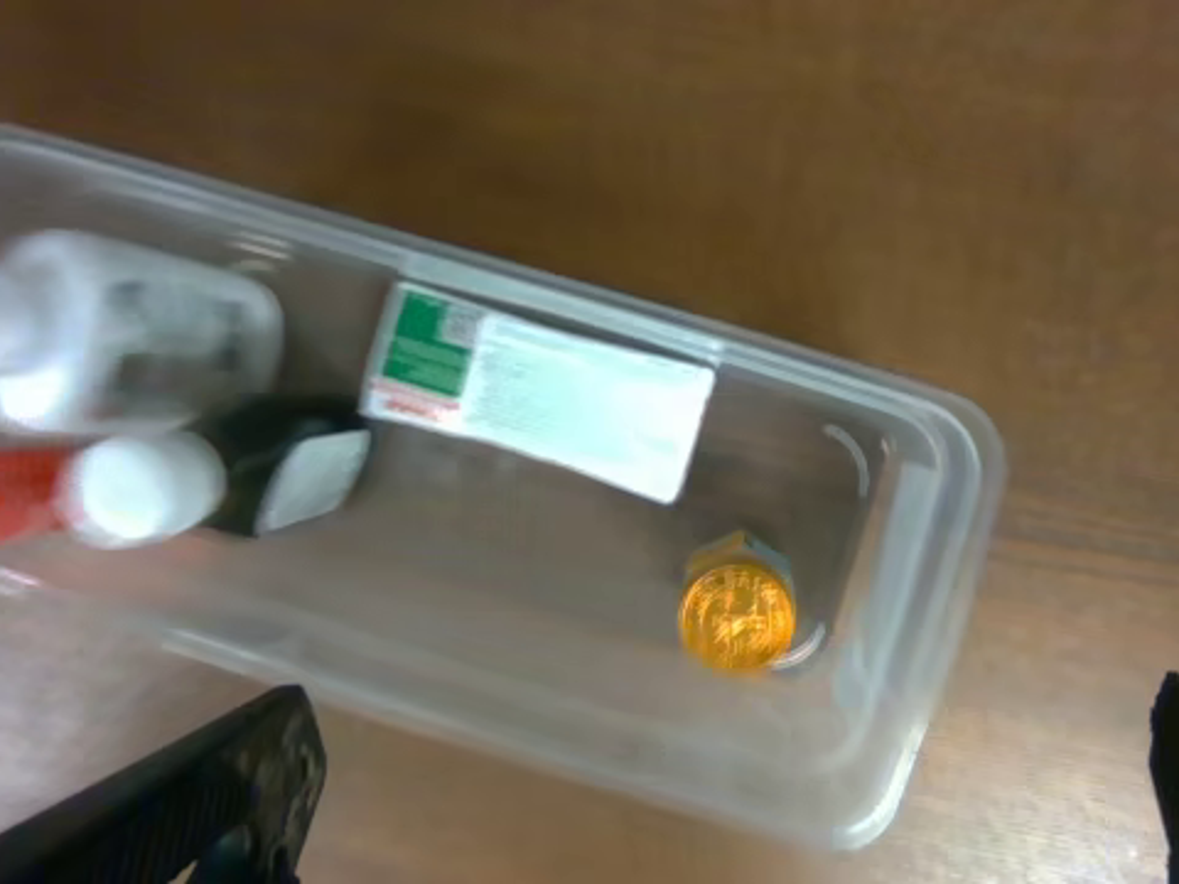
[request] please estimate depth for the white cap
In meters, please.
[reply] 0.216
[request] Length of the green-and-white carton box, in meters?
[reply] 0.124
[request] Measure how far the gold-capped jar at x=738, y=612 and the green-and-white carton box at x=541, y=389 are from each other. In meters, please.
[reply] 0.107
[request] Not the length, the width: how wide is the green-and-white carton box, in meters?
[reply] 0.048
